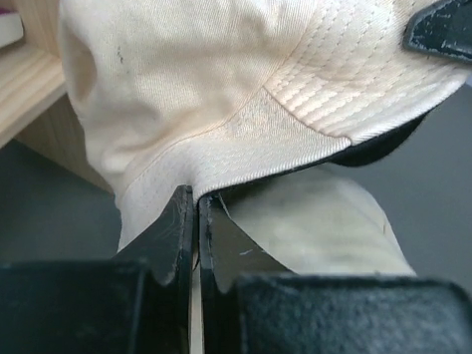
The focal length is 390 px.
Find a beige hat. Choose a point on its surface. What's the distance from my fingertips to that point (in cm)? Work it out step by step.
Where the fingertips would meet: pixel (196, 195), depth ≈ 14.9 cm
Beige hat: pixel (216, 75), depth ≈ 15.6 cm
Forward = object depth - fingertip depth = 15.6 - 14.9 = 0.7 cm
Right of the fingertips ≈ 0.8 cm
Down from the fingertips ≈ -4.7 cm
Distance = √(forward² + right² + down²) = √(0.7² + 0.8² + (-4.7)²) = 4.8 cm
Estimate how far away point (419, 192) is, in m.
0.529
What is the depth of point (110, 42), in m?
0.155
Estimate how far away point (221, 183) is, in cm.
12.8
